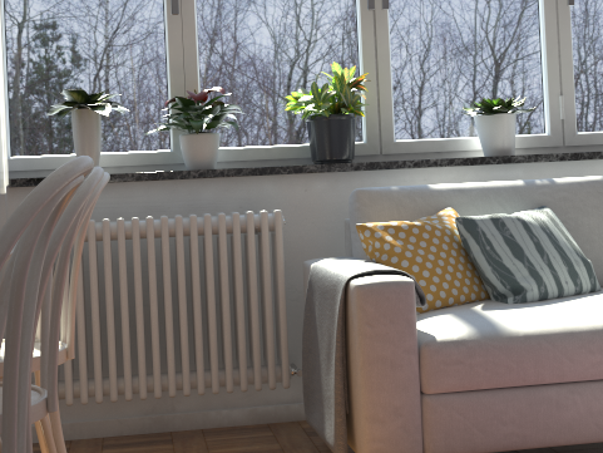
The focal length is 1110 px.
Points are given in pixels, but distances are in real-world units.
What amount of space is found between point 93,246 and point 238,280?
1.67 ft

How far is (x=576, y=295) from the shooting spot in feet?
11.7

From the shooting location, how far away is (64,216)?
73.3 inches

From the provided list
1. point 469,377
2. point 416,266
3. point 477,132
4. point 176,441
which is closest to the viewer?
point 469,377

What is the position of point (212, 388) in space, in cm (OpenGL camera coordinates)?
(-31, -55, -386)

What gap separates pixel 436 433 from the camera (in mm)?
3035

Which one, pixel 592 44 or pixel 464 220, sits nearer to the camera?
pixel 464 220

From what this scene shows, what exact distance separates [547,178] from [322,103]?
0.92 meters

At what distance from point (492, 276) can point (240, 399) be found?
112 cm

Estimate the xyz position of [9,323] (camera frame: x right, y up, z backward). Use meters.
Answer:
(-0.34, -0.11, -1.31)

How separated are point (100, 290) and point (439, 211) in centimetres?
124

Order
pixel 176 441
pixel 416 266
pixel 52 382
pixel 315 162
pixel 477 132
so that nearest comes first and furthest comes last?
pixel 52 382, pixel 416 266, pixel 176 441, pixel 315 162, pixel 477 132

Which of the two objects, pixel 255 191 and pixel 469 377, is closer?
pixel 469 377

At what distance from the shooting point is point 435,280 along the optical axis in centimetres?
345

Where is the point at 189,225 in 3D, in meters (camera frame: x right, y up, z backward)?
(-0.38, 0.01, -3.84)

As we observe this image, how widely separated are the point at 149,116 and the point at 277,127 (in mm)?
498

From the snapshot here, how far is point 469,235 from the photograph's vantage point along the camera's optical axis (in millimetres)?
3556

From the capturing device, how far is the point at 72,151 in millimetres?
4229

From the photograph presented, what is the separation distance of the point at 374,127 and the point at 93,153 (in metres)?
1.11

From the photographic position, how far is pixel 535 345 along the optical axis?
3.07 m

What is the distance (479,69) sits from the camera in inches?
176

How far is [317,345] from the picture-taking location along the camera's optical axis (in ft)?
11.5

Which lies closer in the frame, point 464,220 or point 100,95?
point 464,220
